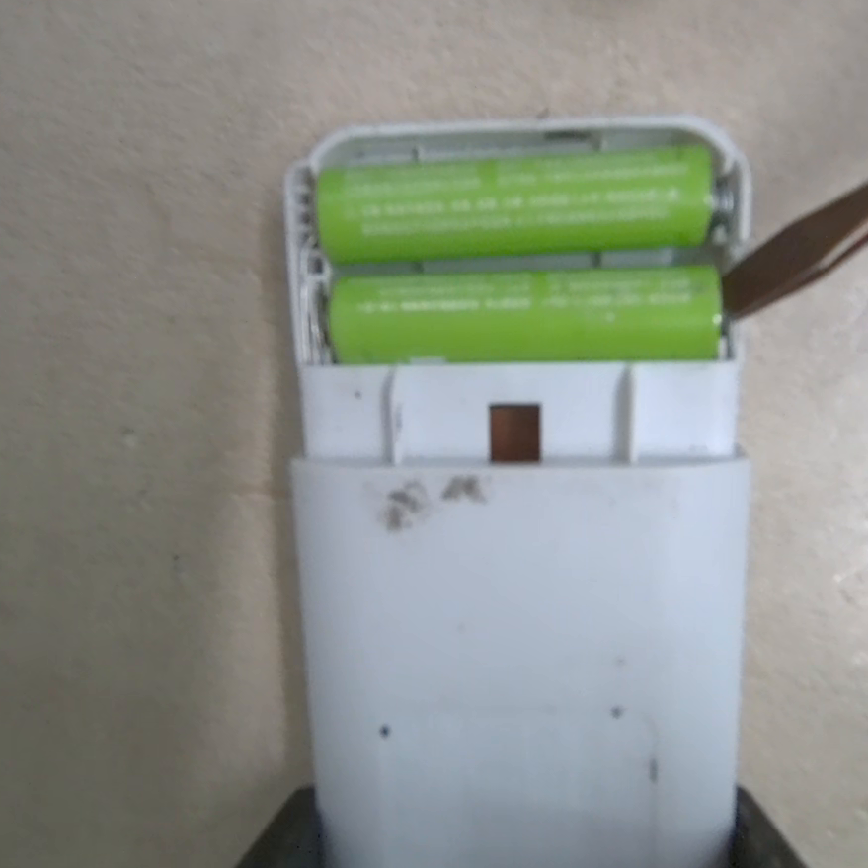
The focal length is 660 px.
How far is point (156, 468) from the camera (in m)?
0.093
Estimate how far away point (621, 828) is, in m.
0.078
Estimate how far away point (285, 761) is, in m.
0.099
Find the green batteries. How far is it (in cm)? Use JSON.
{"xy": [520, 317], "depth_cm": 7.2}
